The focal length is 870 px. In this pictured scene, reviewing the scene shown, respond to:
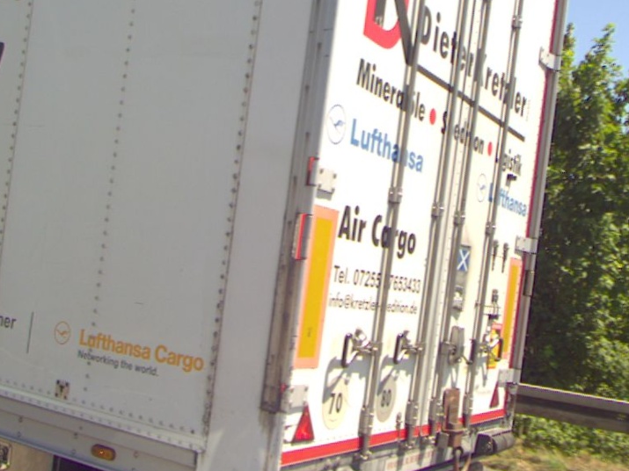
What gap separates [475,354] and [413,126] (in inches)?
28.4

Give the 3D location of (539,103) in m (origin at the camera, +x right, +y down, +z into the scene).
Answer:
(0.67, -0.38, 2.60)

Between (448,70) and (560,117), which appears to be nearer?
(560,117)

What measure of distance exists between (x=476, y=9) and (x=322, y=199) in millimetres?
761

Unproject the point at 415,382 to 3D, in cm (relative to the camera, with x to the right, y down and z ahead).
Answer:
(31, 44, 268)

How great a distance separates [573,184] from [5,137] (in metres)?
2.41

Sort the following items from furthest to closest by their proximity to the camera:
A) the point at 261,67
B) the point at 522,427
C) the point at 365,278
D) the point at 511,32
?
1. the point at 261,67
2. the point at 365,278
3. the point at 511,32
4. the point at 522,427

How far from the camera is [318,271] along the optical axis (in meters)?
2.92

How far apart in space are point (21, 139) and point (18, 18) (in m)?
0.51

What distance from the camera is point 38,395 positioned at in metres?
3.49

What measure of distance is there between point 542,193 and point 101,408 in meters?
1.83

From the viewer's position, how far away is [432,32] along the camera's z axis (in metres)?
2.79

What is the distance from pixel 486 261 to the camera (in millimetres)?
2636

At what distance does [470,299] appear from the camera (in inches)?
104

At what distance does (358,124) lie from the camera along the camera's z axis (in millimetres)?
2886

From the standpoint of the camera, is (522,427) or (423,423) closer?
(522,427)

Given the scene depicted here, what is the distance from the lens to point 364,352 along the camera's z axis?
110 inches

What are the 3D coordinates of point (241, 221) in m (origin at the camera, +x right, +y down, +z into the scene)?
(-0.26, -0.05, 3.10)

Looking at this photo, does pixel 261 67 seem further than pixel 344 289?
Yes

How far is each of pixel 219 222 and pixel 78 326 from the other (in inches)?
30.2

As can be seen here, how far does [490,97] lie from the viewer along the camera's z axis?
2662 millimetres

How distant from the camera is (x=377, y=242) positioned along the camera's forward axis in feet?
9.23

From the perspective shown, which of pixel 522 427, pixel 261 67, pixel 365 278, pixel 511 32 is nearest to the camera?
pixel 522 427
